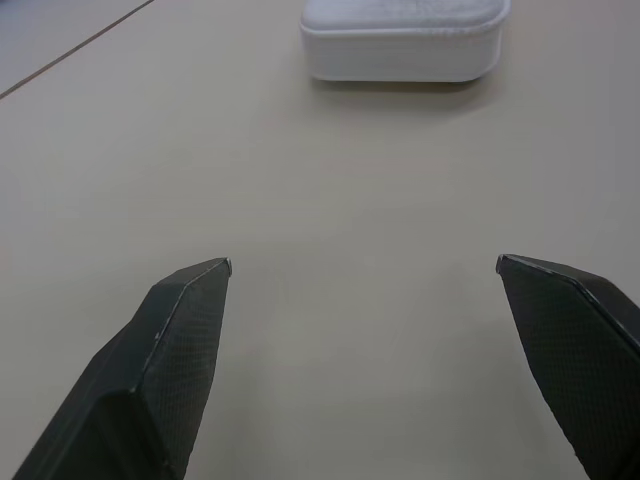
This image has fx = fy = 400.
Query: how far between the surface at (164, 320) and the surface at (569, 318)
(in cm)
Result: roughly 7.3 cm
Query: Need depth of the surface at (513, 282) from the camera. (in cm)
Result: roughly 9.4 cm
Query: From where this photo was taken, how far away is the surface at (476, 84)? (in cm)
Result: roughly 16.2 cm
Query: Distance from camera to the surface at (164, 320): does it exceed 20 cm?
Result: no
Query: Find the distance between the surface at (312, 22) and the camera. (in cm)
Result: roughly 15.1 cm
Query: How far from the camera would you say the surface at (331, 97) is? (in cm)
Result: roughly 17.5 cm
